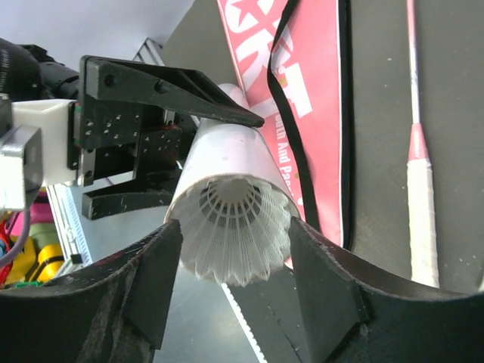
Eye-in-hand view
Were the two exactly the same model, which would appear bigger in this gripper's view, the shuttlecock near (234, 207) or the black strap near (276, 90)?
the shuttlecock
Which direction should the black strap near (276, 90) be pushed, toward the camera or away from the camera, so it ends up the same distance from the lens as the shuttlecock near (234, 207)?
toward the camera
